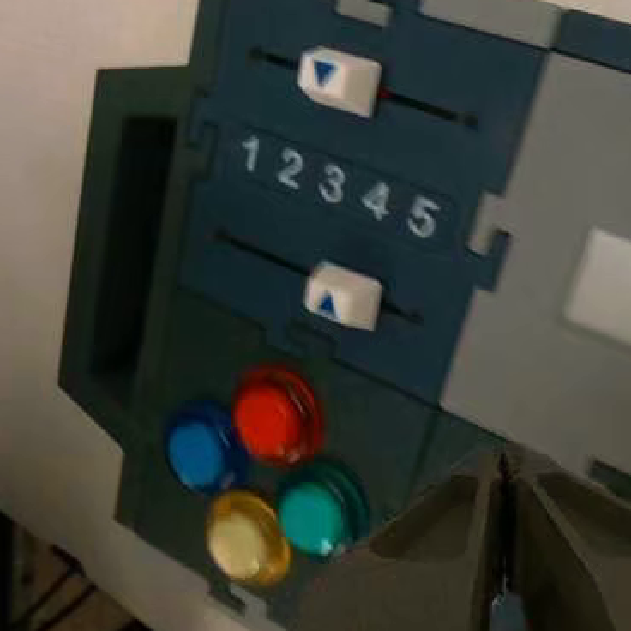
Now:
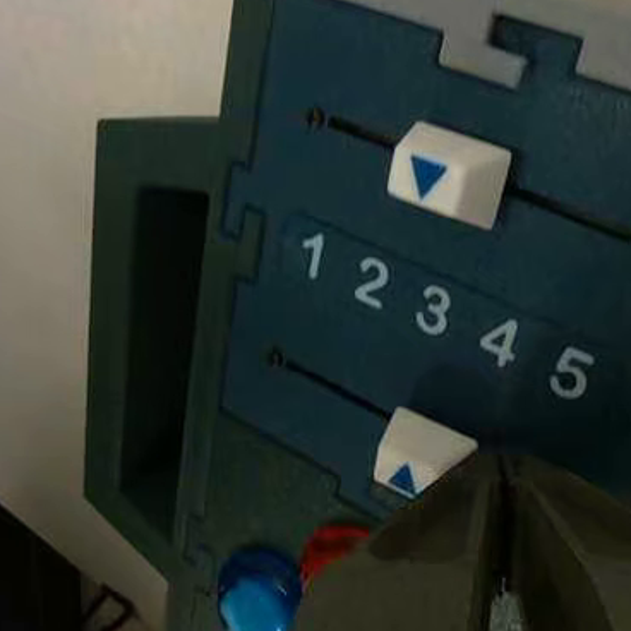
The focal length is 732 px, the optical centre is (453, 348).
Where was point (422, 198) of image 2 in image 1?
[320, 86]
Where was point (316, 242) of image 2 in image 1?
[253, 144]
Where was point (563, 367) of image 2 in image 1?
[418, 214]
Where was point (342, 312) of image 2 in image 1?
[270, 194]
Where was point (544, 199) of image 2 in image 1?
[402, 97]
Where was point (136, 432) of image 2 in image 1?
[106, 323]
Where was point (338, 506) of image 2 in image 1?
[265, 352]
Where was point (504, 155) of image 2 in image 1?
[376, 65]
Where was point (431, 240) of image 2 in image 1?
[330, 132]
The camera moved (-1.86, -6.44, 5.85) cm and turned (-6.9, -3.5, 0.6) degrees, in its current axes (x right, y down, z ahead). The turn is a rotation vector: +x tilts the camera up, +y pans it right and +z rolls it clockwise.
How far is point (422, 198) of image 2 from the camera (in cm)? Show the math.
Same point in image 1: (320, 86)
Lens distortion: small
Without the rotation = (320, 86) rotated by (6.9, 3.5, -0.6) degrees = (357, -14)
Parallax in y = -14 − 198 = -212 px
Pixels from centre = -14 − 348 = -362 px
Depth = (focal length × move down − pixels from centre × move ahead) ÷ parallax = (732 × (-6.44) − (-362) × 5.85) ÷ (-212) = (-4714.08 − (-2117.7)) ÷ (-212) = -2596.38 ÷ (-212) = 12.2 cm
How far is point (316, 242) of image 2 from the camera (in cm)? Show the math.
Same point in image 1: (253, 144)
Lens distortion: small
Without the rotation = (253, 144) rotated by (6.9, 3.5, -0.6) degrees = (290, 51)
Parallax in y = 51 − 242 = -191 px
Pixels from centre = 51 − 348 = -297 px
Depth = (focal length × move down − pixels from centre × move ahead) ÷ parallax = (732 × (-6.44) − (-297) × 5.85) ÷ (-191) = (-4714.08 − (-1737.45)) ÷ (-191) = -2976.63 ÷ (-191) = 15.6 cm
